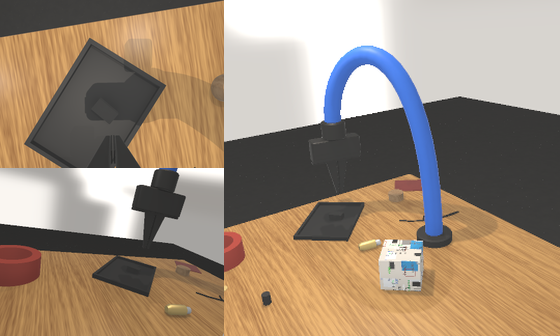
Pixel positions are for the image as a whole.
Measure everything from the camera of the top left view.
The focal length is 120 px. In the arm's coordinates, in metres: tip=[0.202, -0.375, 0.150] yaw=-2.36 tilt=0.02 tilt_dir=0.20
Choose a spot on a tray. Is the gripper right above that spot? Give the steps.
Tray: pixel (74, 100)
Going straight down, the gripper lands at: (112, 120)
Gap right in the image ≈ -0.064 m
Gap up in the image ≈ 0.030 m
Image right, in the arm's axes = (cos(yaw), sin(yaw)) = (cos(-2.36), sin(-2.36)) = (-0.710, -0.704)
Image up, in the arm's axes = (-sin(yaw), cos(yaw)) = (0.704, -0.710)
Move = gap right × image right + gap up × image up = -0.064 × (-0.710, -0.704) + 0.030 × (0.704, -0.710) = (0.067, 0.024) m
New position = tip + move = (0.202, -0.375) + (0.067, 0.024) = (0.269, -0.351) m
Length of the move = √(0.067² + 0.024²) = 0.071 m
Lined up (within 0.02 m)? 0.071 ≥ 0.02, so no
